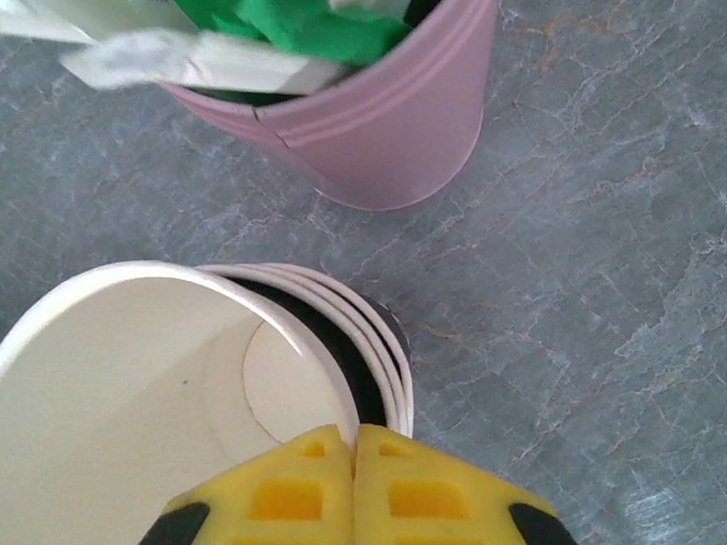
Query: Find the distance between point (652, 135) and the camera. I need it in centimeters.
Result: 23.2 centimeters
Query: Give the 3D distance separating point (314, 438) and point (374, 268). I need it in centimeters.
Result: 17.5 centimeters
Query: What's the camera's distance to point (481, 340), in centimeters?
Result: 24.5 centimeters
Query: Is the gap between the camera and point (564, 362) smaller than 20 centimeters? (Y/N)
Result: N
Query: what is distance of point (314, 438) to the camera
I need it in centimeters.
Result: 8.3 centimeters
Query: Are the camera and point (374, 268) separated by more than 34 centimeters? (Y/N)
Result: N
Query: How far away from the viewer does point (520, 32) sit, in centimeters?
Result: 24.3 centimeters
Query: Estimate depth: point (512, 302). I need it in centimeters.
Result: 24.3 centimeters
